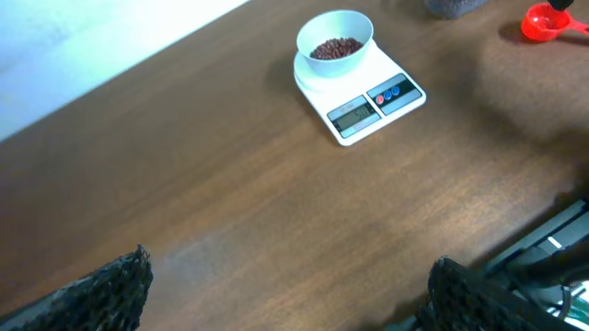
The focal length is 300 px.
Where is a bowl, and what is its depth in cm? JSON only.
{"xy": [338, 24], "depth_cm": 50.5}
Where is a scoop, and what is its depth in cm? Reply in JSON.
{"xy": [545, 23], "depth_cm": 47.4}
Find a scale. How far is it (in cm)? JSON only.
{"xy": [359, 100], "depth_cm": 47.2}
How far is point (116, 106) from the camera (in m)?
0.647
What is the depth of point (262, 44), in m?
0.636
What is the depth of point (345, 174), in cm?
43.8
